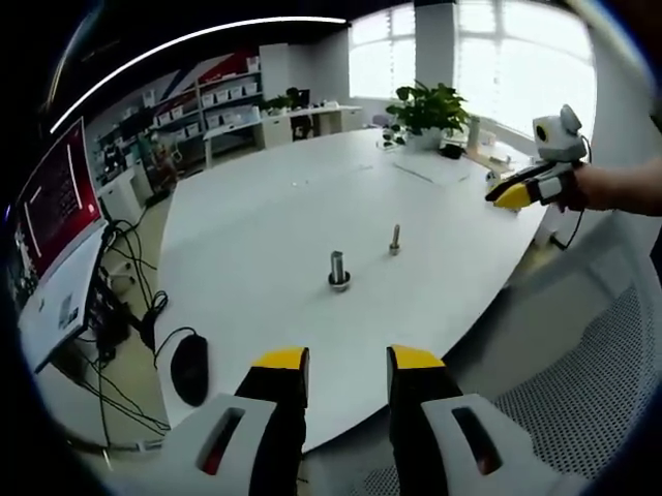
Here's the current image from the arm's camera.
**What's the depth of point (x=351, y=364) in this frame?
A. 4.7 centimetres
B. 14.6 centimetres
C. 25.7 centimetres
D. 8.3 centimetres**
C. 25.7 centimetres

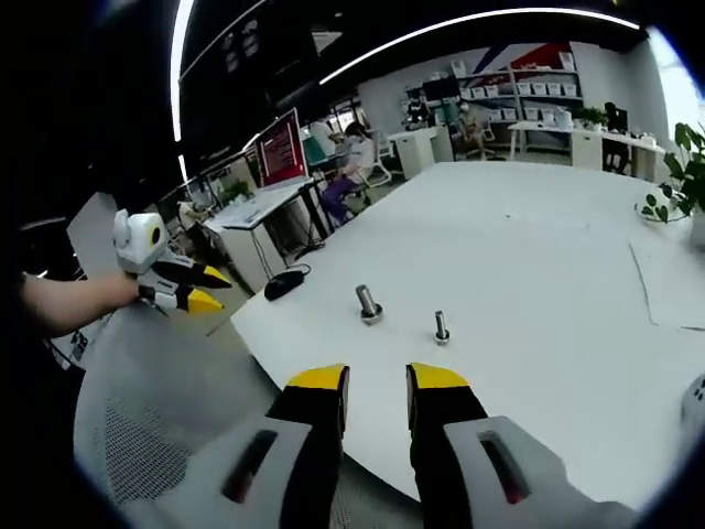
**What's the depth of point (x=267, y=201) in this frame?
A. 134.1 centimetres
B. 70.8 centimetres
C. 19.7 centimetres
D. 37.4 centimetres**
B. 70.8 centimetres

